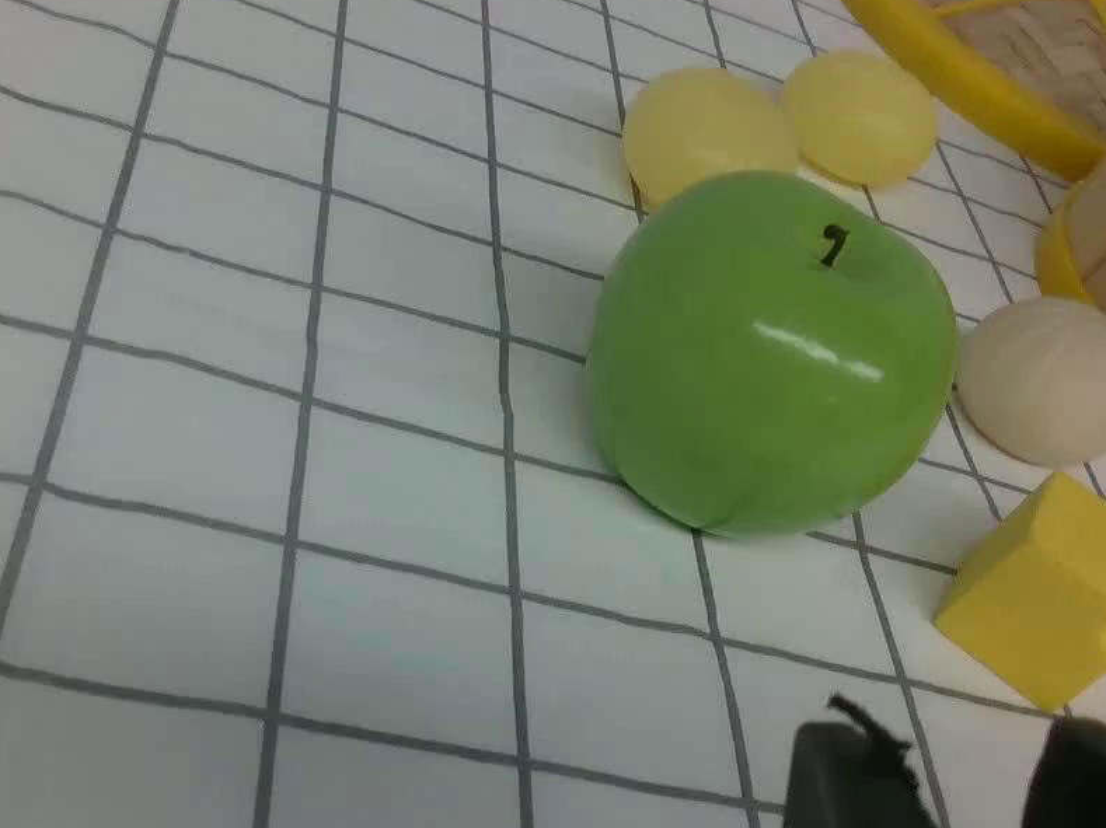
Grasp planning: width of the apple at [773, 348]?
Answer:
0.076 metres.
